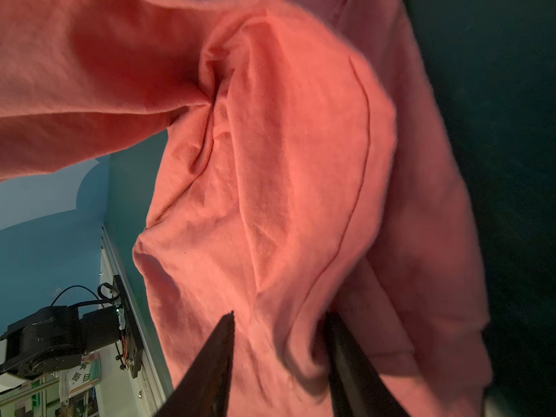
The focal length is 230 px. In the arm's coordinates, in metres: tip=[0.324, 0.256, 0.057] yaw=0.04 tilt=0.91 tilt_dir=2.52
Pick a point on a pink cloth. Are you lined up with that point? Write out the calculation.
Pink cloth: at (266, 181)
Spot straight below the gripper: (273, 329)
Error right in the picture ≈ -0.020 m
Error up in the picture ≈ 0.059 m
Picture right, in the arm's axes = (cos(yaw), sin(yaw)) = (cos(0.04), sin(0.04)) = (0.999, 0.040)
Picture up, in the arm's axes = (-sin(yaw), cos(yaw)) = (-0.040, 0.999)
Move = error right × picture right + error up × picture up = -0.020 × (0.999, 0.040) + 0.059 × (-0.040, 0.999) = (-0.022, 0.058) m
Target = tip + move = (0.324, 0.256) + (-0.022, 0.058) = (0.302, 0.314) m
Distance to move = √((-0.022)² + 0.058²) = 0.062 m
Lined up (within 0.02 m)? 0.062 ≥ 0.02, so no
